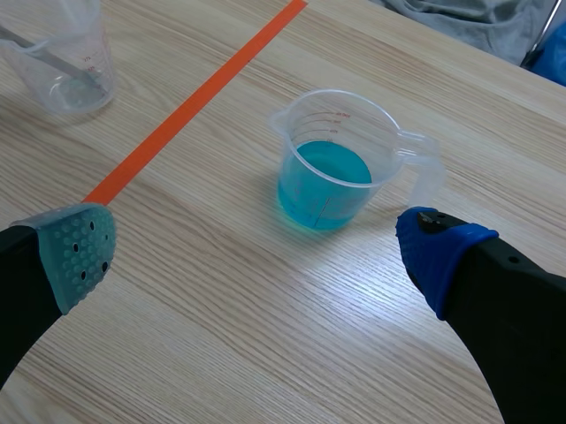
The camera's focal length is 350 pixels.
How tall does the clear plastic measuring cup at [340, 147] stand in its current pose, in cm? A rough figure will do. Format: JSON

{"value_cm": 9}

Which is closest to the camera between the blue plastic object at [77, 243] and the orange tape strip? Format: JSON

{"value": "blue plastic object"}

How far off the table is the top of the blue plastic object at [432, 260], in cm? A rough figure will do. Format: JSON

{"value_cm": 21}

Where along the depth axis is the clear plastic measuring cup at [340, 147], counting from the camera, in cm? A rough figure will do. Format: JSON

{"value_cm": 31}

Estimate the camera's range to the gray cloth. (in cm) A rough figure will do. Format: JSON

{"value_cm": 69}

